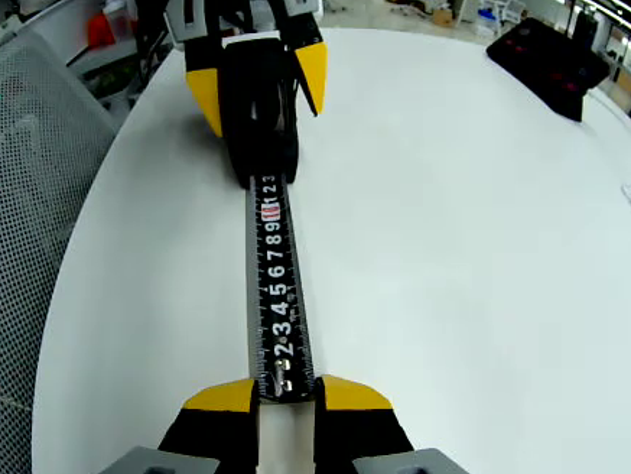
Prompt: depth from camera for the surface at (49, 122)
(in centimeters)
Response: 18.8cm

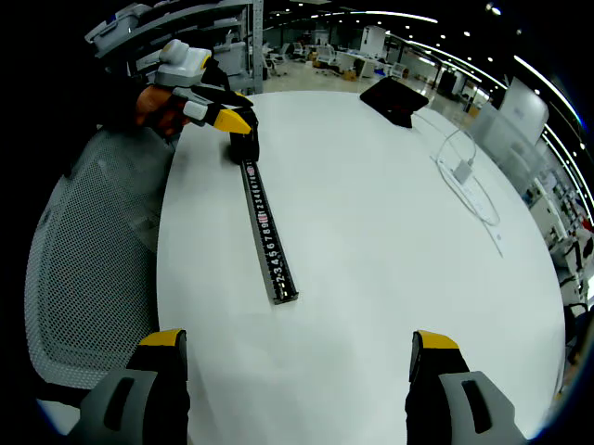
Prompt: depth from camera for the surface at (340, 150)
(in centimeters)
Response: 32.2cm

